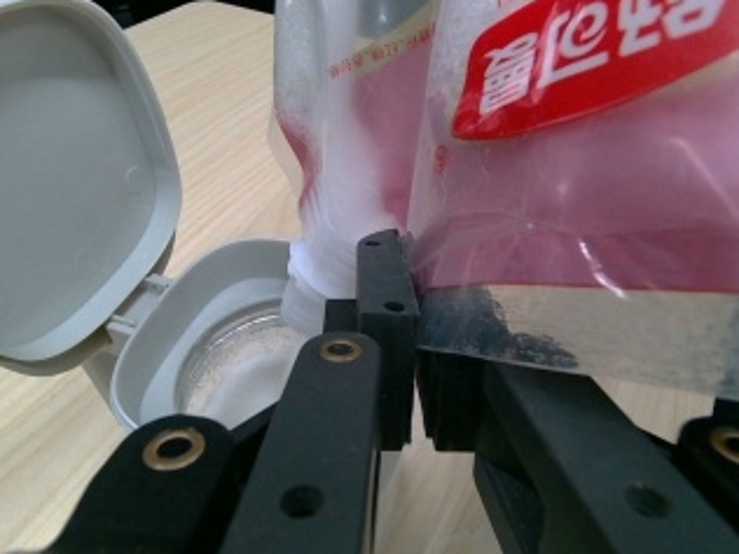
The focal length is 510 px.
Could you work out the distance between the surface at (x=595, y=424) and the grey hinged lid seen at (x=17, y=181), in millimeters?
About 127 mm, straight-line.

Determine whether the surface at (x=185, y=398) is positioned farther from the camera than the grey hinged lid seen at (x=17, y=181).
yes

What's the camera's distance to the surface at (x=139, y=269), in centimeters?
14.9 cm.

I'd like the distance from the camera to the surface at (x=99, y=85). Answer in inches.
Roughly 5.1 in from the viewpoint.

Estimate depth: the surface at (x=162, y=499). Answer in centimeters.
Close to 5.4 cm.

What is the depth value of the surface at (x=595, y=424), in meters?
It's roughly 0.061 m from the lens.

